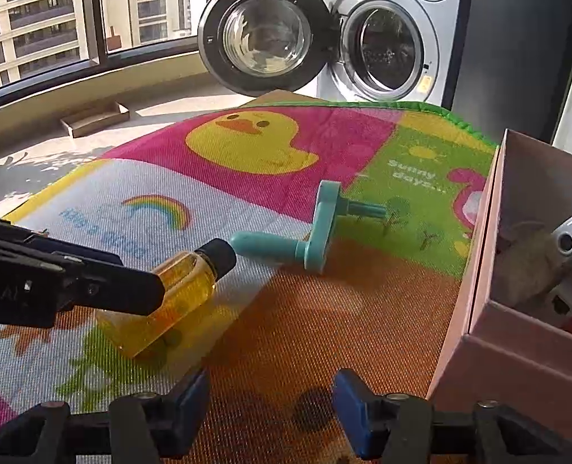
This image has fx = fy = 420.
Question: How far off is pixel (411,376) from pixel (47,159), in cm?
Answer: distance from pixel (47,159) to pixel (411,376) is roughly 171.7 centimeters

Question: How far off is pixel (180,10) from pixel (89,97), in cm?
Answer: distance from pixel (89,97) to pixel (180,10) is roughly 76.2 centimeters

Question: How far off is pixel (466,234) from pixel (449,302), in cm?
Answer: distance from pixel (449,302) to pixel (466,234) is roughly 7.4 centimeters

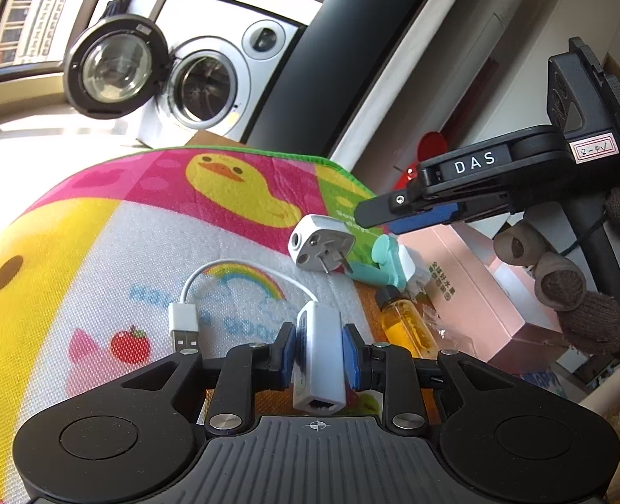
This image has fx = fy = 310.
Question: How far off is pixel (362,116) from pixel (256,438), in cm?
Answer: distance from pixel (256,438) to pixel (362,116) is roughly 123.6 centimeters

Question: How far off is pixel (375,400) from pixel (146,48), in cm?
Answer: distance from pixel (146,48) to pixel (375,400) is roughly 149.1 centimeters

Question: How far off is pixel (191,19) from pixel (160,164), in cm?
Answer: distance from pixel (160,164) to pixel (191,19) is roughly 132.2 centimeters

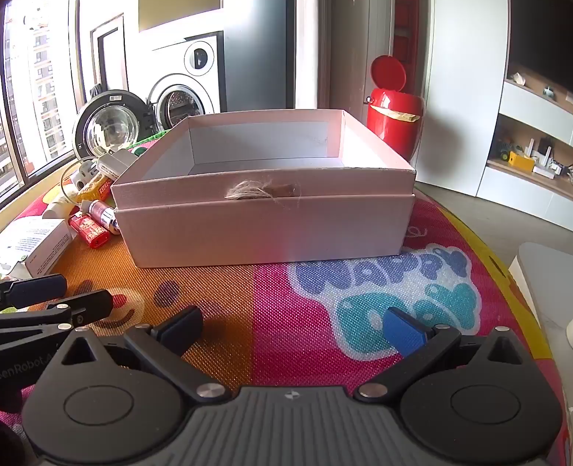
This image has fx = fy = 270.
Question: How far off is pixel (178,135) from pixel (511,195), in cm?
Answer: distance from pixel (511,195) to pixel (178,135) is roughly 181.7 centimeters

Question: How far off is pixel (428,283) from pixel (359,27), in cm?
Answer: distance from pixel (359,27) to pixel (428,283) is roughly 133.7 centimeters

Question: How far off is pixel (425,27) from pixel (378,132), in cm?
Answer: distance from pixel (378,132) to pixel (425,27) is roughly 80.4 centimeters

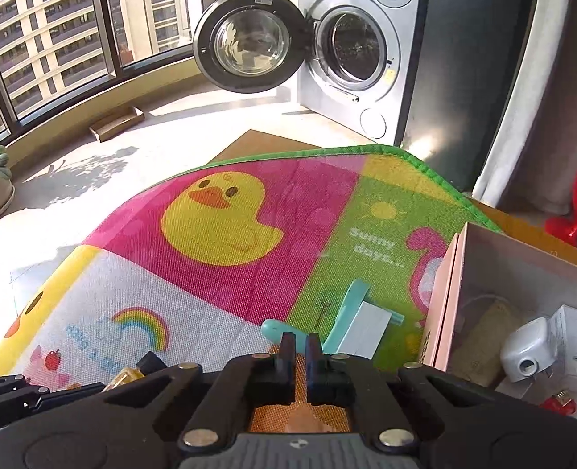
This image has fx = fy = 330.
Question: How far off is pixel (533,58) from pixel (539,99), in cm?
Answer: distance from pixel (539,99) to pixel (533,58) is roughly 12.9 centimeters

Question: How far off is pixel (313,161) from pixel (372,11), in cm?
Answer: distance from pixel (372,11) to pixel (313,161) is roughly 102.6 centimeters

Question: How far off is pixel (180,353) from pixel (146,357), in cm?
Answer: distance from pixel (146,357) to pixel (180,353) is roughly 3.0 centimeters

